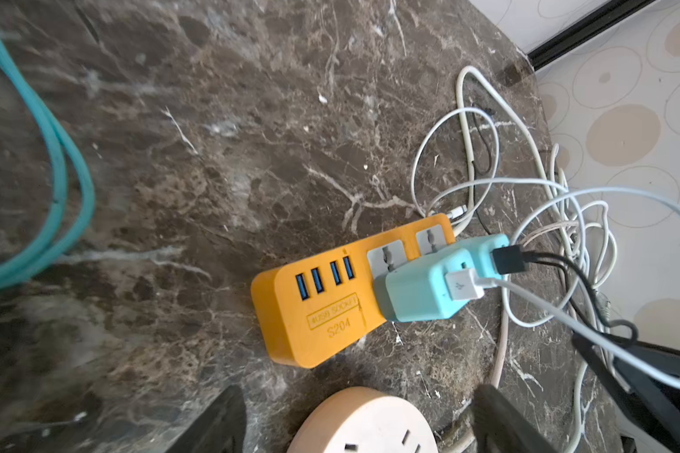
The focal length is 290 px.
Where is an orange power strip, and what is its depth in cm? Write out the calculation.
Pixel: (313, 298)
Edge pixels: (345, 245), (373, 329)
Apparent span = sqrt((373 - 345)^2 + (329 - 245)^2) = 89 px
Real span ≈ 4.8 cm
Depth = focal length * real span / apparent span = 290 * 4.8 / 89 = 15.6 cm
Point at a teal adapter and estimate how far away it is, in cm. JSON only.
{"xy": [412, 291], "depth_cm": 15.3}
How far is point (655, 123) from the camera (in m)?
0.51
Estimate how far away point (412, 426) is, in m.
0.18
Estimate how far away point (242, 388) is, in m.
0.15
